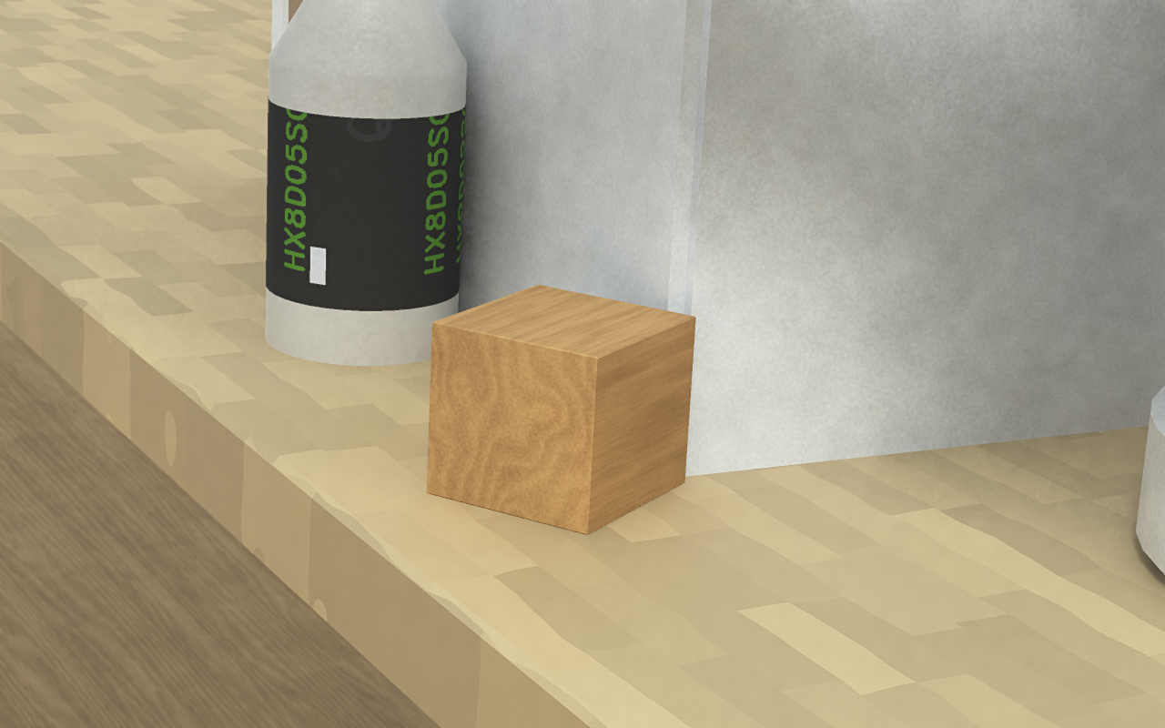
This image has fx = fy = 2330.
is the block at (x=560, y=406) over 0.09 metres wide Answer: No.
Distance of the block at (x=560, y=406) from the lens, in m? Answer: 0.497 metres.
